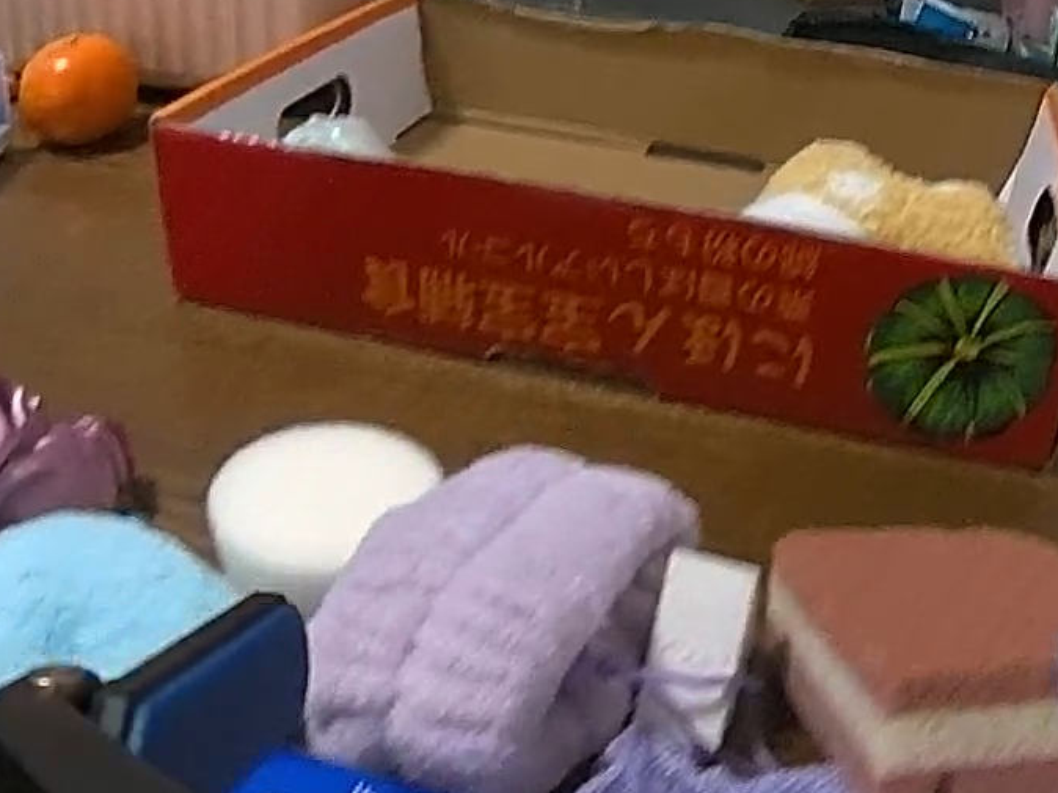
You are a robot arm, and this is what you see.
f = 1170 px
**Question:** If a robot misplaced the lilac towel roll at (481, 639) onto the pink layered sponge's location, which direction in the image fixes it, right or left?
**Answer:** left

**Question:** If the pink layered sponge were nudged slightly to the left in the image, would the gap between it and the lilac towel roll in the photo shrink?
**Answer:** yes

